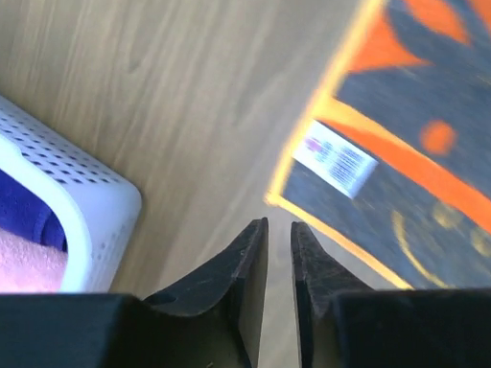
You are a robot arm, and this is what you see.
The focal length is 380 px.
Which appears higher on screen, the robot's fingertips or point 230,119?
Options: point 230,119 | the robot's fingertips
point 230,119
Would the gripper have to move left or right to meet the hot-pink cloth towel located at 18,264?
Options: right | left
left
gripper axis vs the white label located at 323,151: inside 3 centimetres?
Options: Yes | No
No
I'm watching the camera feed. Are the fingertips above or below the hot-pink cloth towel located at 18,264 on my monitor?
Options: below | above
above
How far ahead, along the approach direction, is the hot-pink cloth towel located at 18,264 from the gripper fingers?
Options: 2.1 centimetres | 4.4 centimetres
4.4 centimetres
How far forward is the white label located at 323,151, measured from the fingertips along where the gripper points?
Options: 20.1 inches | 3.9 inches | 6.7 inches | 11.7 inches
3.9 inches
